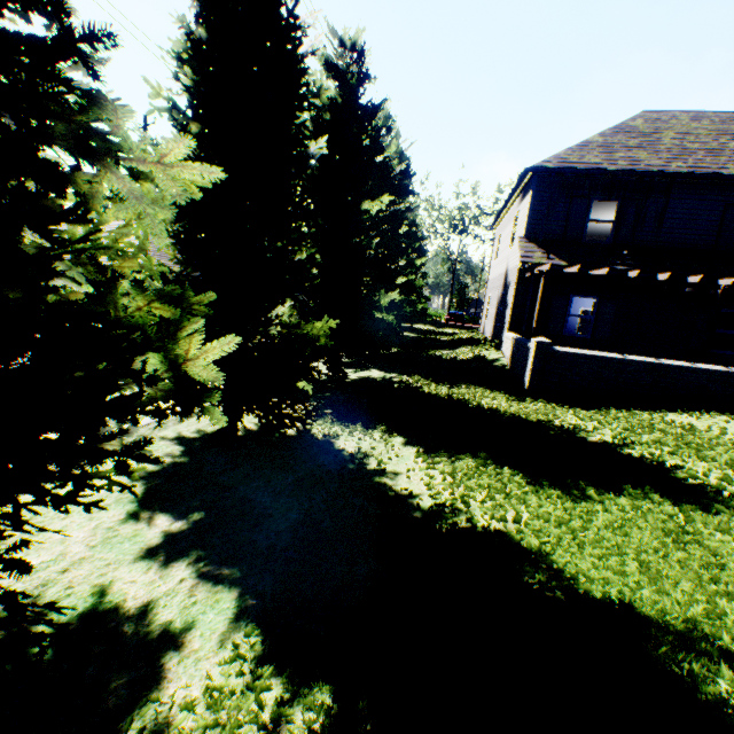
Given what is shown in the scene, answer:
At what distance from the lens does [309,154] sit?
6.72 m

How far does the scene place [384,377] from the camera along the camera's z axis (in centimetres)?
1325

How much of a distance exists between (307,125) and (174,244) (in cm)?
337

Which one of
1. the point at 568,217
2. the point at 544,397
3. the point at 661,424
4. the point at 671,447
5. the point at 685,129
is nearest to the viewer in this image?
the point at 671,447

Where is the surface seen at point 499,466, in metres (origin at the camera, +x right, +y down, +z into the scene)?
(2.25, 1.68, 6.22)

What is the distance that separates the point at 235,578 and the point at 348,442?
13.4 ft

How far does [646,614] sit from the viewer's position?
3111 millimetres

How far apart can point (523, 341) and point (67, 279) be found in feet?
36.8

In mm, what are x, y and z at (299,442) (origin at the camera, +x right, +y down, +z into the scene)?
(-1408, 1576, 7699)

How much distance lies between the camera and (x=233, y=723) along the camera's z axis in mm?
2541

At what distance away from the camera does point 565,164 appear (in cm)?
1348

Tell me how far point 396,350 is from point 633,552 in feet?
51.7

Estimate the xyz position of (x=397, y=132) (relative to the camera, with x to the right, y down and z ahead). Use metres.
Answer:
(1.75, -13.52, 21.16)

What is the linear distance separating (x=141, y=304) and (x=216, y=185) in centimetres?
496

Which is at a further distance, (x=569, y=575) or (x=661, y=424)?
(x=661, y=424)

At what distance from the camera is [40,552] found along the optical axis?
4055 millimetres

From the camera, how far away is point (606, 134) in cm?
1523

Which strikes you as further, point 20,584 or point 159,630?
point 20,584

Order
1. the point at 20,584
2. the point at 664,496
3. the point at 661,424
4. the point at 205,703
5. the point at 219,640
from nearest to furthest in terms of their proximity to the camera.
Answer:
the point at 205,703
the point at 219,640
the point at 20,584
the point at 664,496
the point at 661,424

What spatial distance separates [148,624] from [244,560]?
3.45ft

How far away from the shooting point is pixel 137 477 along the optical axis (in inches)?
159

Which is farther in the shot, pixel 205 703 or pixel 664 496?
pixel 664 496

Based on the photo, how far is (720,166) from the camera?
41.9 ft
